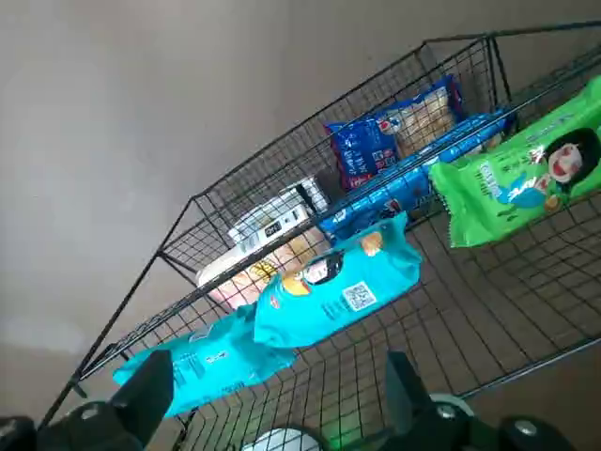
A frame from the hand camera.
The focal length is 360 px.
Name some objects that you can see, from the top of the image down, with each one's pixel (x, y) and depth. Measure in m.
1. blue snack bag: [416, 122]; 0.501 m
2. blue snack bag: [361, 149]; 0.513 m
3. green snack bag: [554, 162]; 0.186 m
4. blue snack bag: [385, 195]; 0.380 m
5. teal snack bag: [365, 272]; 0.204 m
6. pink snack bag: [245, 287]; 0.447 m
7. black wire shelf rack: [474, 320]; 0.573 m
8. blue snack bag: [220, 359]; 0.241 m

